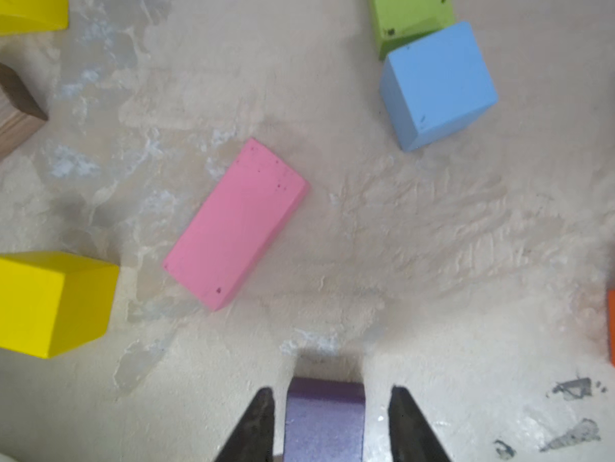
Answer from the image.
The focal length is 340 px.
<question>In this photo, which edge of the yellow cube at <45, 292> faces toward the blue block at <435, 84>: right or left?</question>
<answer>right</answer>
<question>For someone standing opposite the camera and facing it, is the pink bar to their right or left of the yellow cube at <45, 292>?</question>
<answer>left</answer>
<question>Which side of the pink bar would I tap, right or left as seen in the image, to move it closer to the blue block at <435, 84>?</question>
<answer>left</answer>
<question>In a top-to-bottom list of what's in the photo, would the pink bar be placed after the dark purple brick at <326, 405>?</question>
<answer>no</answer>
